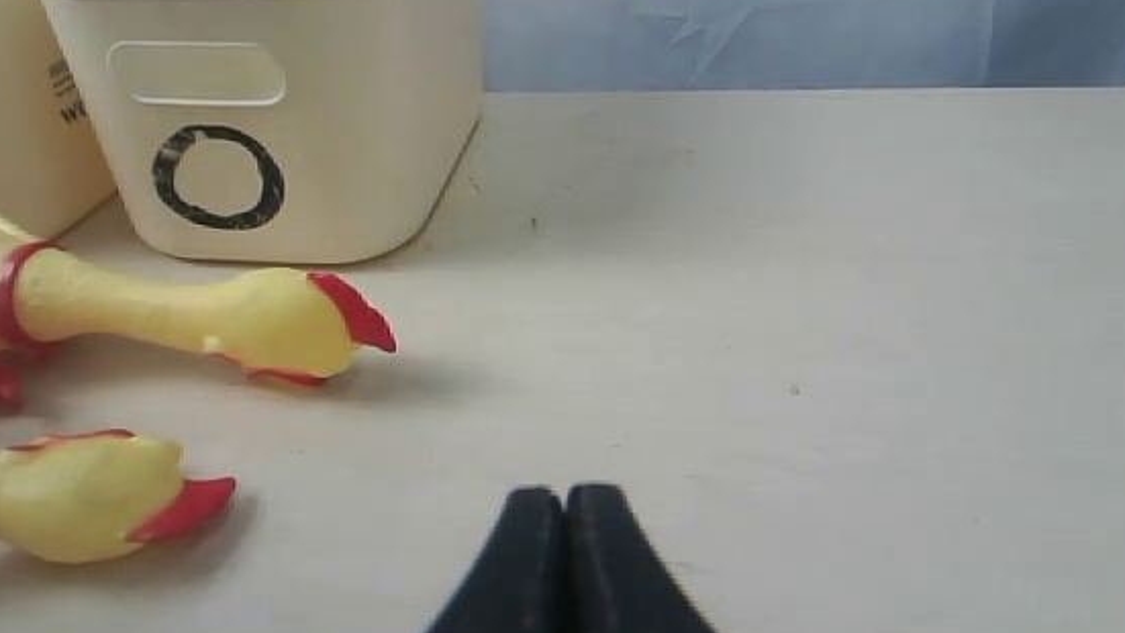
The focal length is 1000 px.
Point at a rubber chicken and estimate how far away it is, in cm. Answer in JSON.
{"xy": [103, 495], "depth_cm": 34.4}
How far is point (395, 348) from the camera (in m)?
0.41
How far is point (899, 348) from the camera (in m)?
0.43
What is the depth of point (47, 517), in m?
0.34
